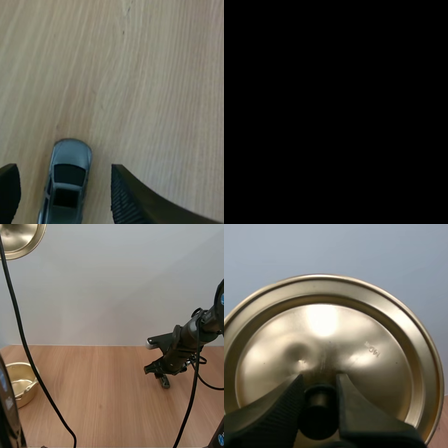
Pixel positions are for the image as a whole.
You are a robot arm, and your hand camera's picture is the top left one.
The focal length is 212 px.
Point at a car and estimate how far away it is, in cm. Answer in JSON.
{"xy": [65, 197], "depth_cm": 12.5}
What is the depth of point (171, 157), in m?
0.160
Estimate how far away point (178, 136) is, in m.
0.163
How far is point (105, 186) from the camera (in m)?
0.150
